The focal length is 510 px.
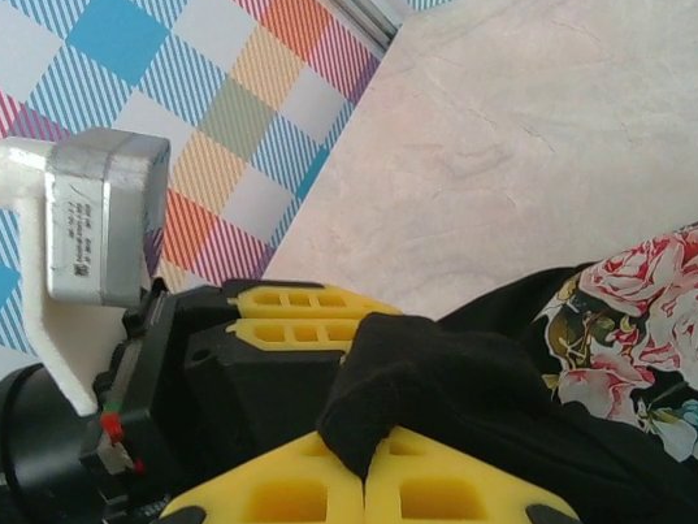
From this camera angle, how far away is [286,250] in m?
0.684

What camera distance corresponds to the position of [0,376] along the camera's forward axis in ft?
1.982

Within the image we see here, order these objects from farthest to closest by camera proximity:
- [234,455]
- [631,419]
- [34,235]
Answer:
[631,419]
[234,455]
[34,235]

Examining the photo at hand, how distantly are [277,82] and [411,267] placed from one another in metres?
0.394

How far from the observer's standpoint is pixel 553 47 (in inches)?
18.85

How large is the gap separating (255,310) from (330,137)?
2.142 ft

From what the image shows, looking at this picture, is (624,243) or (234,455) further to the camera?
(624,243)

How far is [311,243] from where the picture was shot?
2.115 ft

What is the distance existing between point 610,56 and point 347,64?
45.1 centimetres

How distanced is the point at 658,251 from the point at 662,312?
1.32 inches

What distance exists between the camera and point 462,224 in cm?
46.2

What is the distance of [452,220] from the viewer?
47.3 cm

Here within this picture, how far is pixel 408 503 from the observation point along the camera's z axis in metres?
0.071

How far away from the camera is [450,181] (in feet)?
1.647

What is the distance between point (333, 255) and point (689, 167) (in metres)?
0.364

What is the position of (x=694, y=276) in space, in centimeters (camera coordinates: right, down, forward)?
(17.1, 0.7, 24.8)

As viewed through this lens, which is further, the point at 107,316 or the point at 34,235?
the point at 107,316

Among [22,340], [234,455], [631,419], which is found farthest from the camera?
[22,340]

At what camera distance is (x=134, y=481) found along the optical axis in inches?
5.31

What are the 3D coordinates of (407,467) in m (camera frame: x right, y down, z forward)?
(0.008, 0.029, 0.073)

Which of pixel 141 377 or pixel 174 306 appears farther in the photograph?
pixel 174 306

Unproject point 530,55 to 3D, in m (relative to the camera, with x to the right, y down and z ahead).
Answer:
(0.180, -0.204, 0.498)

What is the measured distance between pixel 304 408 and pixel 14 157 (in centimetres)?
9.9
